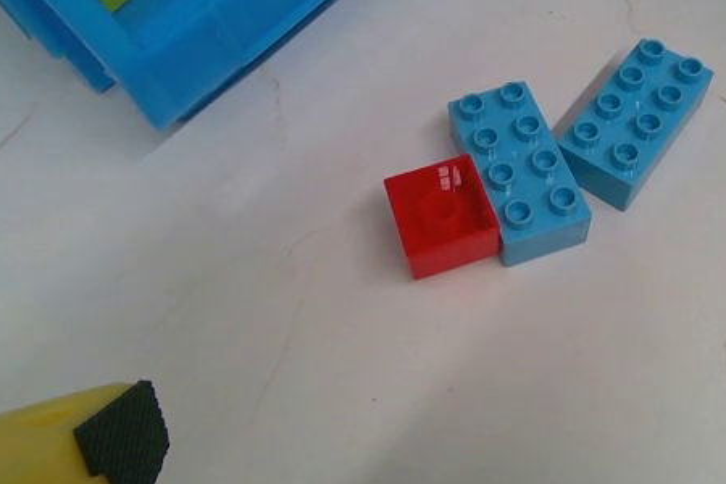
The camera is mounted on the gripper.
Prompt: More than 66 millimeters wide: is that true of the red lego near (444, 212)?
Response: No

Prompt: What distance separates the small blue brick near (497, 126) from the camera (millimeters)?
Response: Approximately 233 millimeters.

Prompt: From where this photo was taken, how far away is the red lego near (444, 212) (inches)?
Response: Looks like 8.3 inches.

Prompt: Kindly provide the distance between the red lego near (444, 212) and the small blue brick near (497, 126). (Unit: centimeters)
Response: approx 4.2 centimeters

